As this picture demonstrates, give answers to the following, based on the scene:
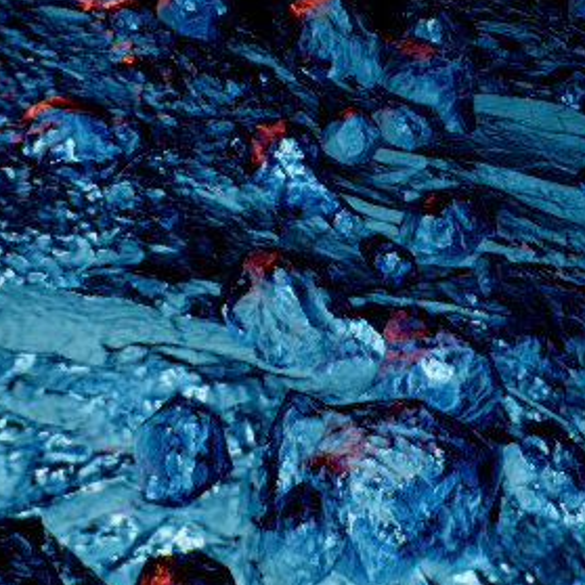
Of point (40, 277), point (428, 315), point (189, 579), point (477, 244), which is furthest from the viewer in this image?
point (477, 244)

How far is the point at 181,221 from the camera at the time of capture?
5.06 ft

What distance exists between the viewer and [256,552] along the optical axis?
1316 millimetres

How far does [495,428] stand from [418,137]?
870mm

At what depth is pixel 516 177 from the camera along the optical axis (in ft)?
6.39

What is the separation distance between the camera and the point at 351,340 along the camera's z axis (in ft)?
4.91

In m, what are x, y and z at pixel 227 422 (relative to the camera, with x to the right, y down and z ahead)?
(-0.11, 0.24, 1.40)

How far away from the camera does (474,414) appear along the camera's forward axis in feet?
4.77

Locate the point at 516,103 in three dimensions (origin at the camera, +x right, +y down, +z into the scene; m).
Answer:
(0.76, -0.64, 2.12)

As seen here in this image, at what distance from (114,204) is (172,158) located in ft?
0.66

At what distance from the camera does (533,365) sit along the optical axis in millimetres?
1578

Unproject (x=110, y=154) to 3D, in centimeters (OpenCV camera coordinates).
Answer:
(-40, -32, 154)

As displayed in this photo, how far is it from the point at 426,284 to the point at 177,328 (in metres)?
0.61

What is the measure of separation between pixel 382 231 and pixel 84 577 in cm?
96

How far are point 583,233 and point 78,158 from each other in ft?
4.54

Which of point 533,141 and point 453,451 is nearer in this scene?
point 453,451

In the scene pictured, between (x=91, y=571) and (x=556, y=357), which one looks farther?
(x=556, y=357)

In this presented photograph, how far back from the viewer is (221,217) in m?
1.63

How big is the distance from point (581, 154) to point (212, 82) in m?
1.20

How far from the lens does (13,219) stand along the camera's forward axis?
148cm

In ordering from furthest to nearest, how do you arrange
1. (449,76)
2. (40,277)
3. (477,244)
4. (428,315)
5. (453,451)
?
(449,76)
(477,244)
(428,315)
(40,277)
(453,451)

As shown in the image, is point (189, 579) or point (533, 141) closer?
point (189, 579)

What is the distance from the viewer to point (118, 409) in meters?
1.37
